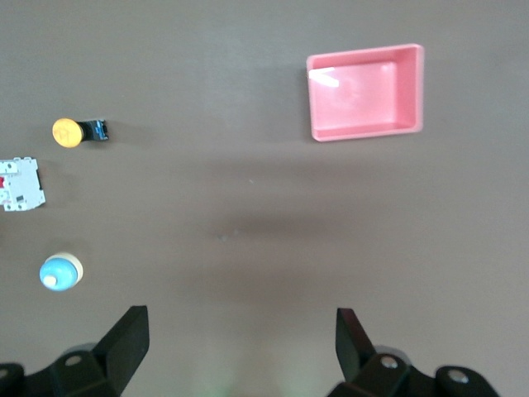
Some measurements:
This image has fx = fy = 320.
### Should a rope on the yellow button at x=67, y=131 be pulled rightwards to centre it in the frame?
yes

### For the quickest grab of the yellow button at x=67, y=131, should the gripper parked at the right or left edge of the picture be used?
left

